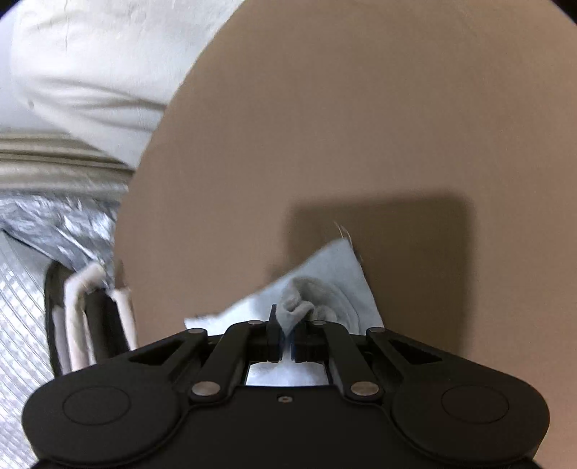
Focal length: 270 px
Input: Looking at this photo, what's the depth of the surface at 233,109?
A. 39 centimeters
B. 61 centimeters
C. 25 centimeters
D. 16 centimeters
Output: C
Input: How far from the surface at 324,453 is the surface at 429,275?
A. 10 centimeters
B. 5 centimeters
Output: A
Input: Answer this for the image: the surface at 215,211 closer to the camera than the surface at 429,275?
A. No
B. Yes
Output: A
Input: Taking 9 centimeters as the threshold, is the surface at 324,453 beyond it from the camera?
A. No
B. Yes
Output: A
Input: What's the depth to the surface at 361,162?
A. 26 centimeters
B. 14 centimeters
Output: B
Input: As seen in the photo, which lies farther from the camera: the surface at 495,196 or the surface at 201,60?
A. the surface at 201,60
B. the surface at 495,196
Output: A
